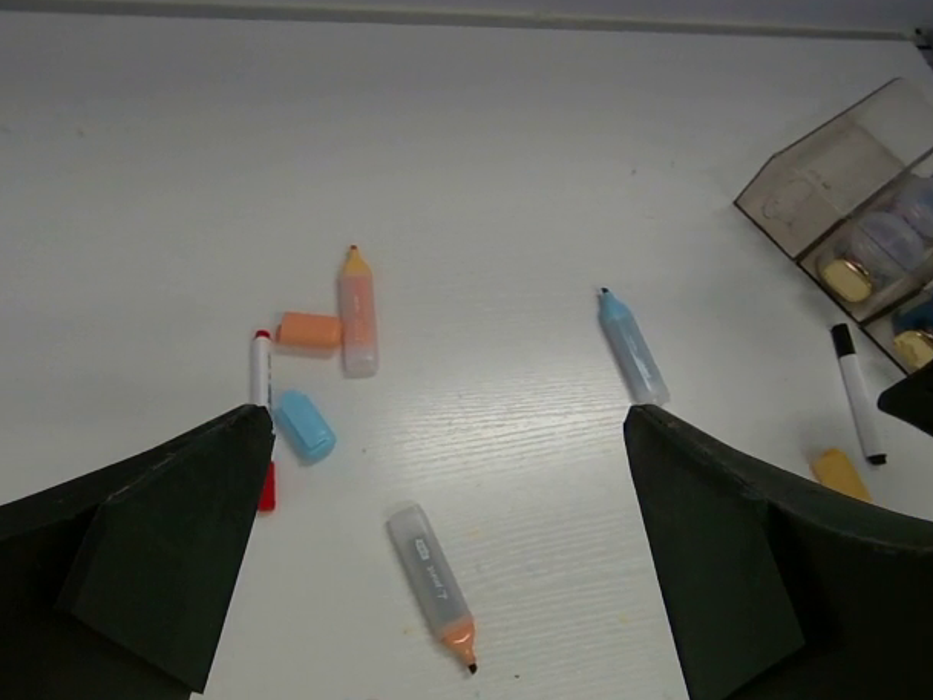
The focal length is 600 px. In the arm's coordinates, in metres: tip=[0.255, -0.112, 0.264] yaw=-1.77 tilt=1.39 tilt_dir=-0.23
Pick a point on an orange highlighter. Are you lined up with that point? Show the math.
Orange highlighter: pixel (437, 590)
Where the gripper would land if it went straight down: (389, 568)
Offset right in the picture: about 0.029 m
Offset up in the picture: about -0.013 m
Picture right, in the arm's axes = (cos(yaw), sin(yaw)) = (cos(-1.77), sin(-1.77)) = (-0.198, -0.980)
Picture up, in the arm's axes = (-sin(yaw), cos(yaw)) = (0.980, -0.198)
Move = offset right * picture right + offset up * picture up = 0.029 * (-0.198, -0.980) + (-0.013) * (0.980, -0.198) = (-0.018, -0.026) m
New position = tip + move = (0.255, -0.112) + (-0.018, -0.026) = (0.237, -0.138) m
Distance to move = sqrt((-0.018)^2 + (-0.026)^2) = 0.032 m
Lined up (within 0.02 m)? 0.032 >= 0.02, so no
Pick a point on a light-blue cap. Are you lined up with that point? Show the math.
Light-blue cap: pixel (301, 418)
Where the gripper would land if it went straight down: (389, 568)
Offset right in the picture: about -0.062 m
Offset up in the picture: about 0.085 m
Picture right, in the arm's axes = (cos(yaw), sin(yaw)) = (cos(-1.77), sin(-1.77)) = (-0.198, -0.980)
Picture up, in the arm's axes = (-sin(yaw), cos(yaw)) = (0.980, -0.198)
Move = offset right * picture right + offset up * picture up = -0.062 * (-0.198, -0.980) + 0.085 * (0.980, -0.198) = (0.096, 0.044) m
New position = tip + move = (0.255, -0.112) + (0.096, 0.044) = (0.351, -0.068) m
Distance to move = sqrt(0.096^2 + 0.044^2) = 0.106 m
Lined up (within 0.02 m)? 0.106 >= 0.02, so no
